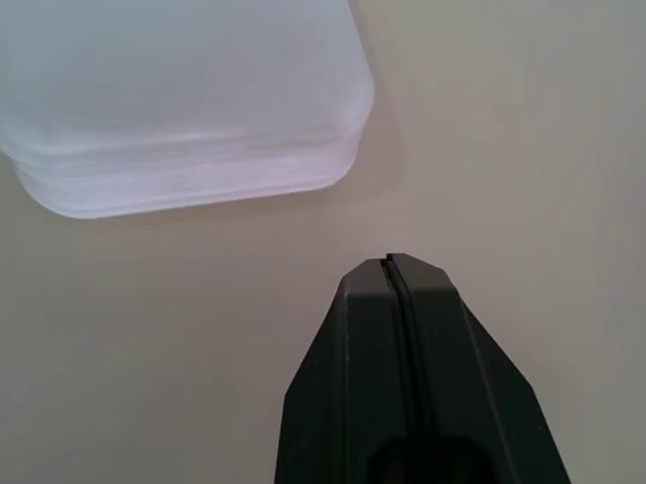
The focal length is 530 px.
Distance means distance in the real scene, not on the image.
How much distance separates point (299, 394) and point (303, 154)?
0.061 meters

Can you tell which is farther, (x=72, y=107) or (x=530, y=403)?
(x=72, y=107)

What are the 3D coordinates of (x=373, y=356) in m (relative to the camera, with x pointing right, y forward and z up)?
(0.006, 0.065, -0.014)

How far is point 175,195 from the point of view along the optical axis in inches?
4.61

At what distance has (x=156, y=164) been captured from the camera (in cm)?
10.6

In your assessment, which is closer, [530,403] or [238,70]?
[530,403]

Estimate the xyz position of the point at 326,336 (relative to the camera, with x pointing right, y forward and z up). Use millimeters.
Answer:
(1, 72, -13)

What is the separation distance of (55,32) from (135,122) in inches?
1.02

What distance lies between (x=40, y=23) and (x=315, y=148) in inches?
2.35

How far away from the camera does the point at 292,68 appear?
11.2cm

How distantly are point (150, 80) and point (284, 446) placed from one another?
76 millimetres

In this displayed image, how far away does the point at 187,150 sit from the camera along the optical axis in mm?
104

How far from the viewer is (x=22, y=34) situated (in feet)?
0.338

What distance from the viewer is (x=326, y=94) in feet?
0.365

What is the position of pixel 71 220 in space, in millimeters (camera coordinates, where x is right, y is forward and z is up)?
(-57, 122, 5)

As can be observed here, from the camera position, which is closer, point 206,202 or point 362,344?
point 362,344

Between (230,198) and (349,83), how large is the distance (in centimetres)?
3.8

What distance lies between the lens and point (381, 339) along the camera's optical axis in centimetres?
6.7

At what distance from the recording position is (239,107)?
106 millimetres

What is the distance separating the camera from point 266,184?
0.122 meters
